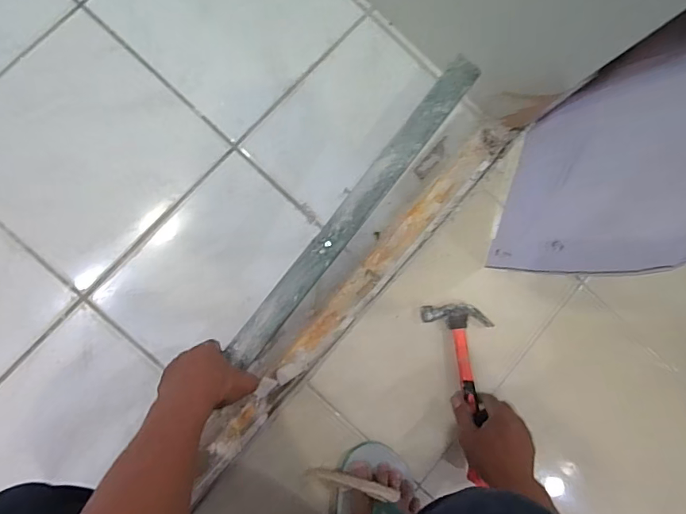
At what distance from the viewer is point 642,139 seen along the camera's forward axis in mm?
511

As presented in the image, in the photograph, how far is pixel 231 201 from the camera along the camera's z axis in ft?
2.18

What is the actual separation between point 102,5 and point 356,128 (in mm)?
415

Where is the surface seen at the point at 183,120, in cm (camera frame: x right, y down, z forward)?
(-23.6, -20.2, 66.1)

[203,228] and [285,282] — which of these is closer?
[285,282]

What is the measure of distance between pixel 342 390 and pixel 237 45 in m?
0.54

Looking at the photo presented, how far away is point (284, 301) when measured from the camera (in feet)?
1.83

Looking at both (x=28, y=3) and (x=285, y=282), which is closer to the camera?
(x=285, y=282)

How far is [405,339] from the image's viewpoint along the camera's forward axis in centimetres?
65.9

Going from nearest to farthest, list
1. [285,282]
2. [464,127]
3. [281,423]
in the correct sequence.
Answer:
[285,282], [281,423], [464,127]

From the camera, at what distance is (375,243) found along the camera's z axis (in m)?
0.68

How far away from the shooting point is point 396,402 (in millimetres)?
653

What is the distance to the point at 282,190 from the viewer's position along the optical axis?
0.67 meters

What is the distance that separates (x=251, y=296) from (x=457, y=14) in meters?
0.51

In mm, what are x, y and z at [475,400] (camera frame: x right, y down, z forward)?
(188, 203, 634)

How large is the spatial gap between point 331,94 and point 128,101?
0.30 metres

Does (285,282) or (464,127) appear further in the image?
(464,127)

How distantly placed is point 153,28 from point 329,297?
48.1 cm

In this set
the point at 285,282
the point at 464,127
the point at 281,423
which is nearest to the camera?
the point at 285,282

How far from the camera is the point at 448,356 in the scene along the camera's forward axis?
0.65 metres

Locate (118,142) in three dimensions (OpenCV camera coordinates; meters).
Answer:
(-0.322, -0.164, 0.643)

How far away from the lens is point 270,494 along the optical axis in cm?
60.8

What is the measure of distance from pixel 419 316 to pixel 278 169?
0.996 feet
